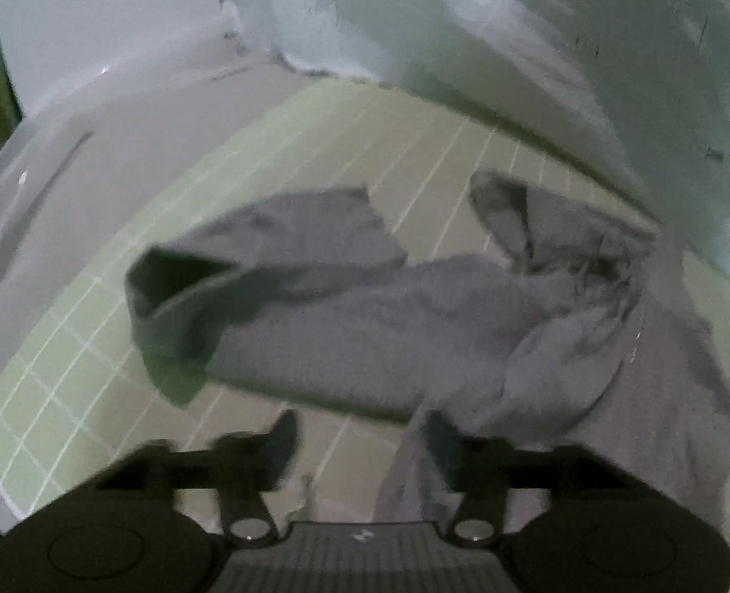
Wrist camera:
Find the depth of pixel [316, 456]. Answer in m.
0.188
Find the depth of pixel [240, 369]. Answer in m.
0.206
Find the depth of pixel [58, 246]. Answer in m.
0.246
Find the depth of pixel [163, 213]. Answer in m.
0.275
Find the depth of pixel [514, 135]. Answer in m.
0.420
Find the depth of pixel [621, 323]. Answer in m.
0.251
